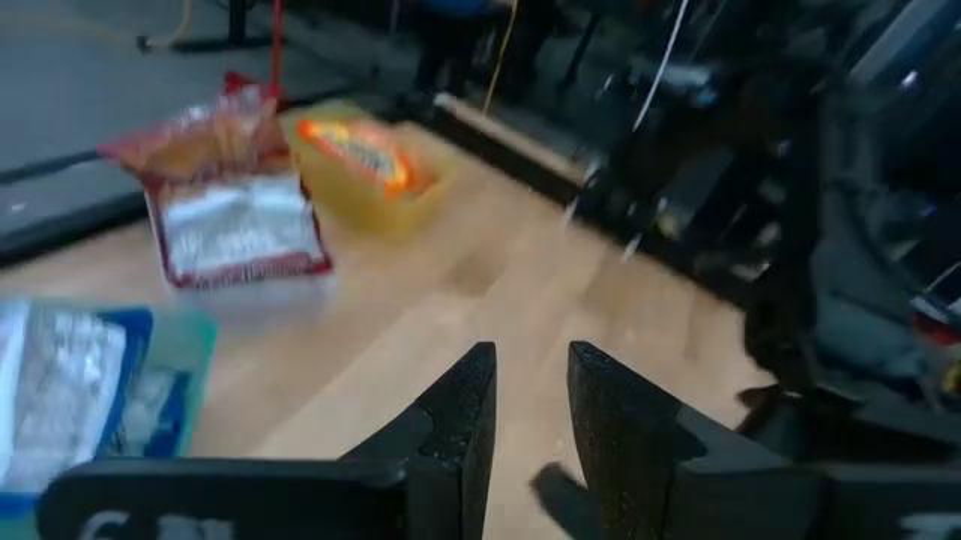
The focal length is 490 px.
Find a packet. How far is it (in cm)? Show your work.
Pixel: (245, 257)
Opposite edges: (183, 112), (262, 314)
Span in the image = sqrt((262 - 183)^2 + (314 - 112)^2) = 217 px
True span ≈ 16.6 cm
Depth = focal length * true span / span in the image = 490 * 16.6 / 217 = 37.5 cm
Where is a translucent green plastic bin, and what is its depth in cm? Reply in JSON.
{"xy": [185, 330], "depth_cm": 32.9}
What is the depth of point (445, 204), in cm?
65.1
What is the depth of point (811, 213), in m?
0.290
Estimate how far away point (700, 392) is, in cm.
54.8
